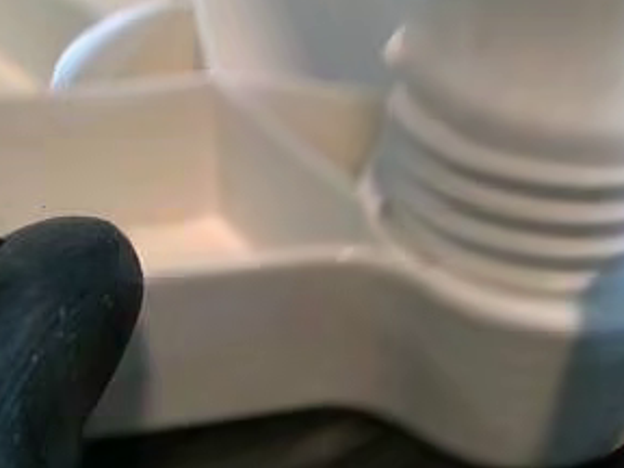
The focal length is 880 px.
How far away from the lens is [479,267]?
11.6cm

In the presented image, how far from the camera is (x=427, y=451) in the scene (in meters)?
0.138

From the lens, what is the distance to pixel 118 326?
3.60 inches

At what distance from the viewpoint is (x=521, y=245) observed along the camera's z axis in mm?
112

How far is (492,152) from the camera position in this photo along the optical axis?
10.7cm

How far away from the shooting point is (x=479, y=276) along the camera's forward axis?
11.6cm

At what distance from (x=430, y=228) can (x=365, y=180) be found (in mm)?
20

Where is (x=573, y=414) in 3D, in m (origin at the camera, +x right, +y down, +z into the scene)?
(0.037, 0.025, 0.125)

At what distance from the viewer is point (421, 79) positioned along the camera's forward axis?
11.3 cm

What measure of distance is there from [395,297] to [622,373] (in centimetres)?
3.2

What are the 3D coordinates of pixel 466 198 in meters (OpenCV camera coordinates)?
(0.020, -0.005, 0.111)

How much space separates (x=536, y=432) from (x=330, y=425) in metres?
0.032

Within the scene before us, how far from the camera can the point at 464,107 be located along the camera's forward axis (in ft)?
0.353

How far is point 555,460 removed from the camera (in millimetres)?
133

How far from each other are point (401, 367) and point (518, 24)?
0.181ft

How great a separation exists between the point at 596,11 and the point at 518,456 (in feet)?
0.223

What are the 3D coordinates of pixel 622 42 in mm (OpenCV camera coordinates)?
(36, -23, 100)
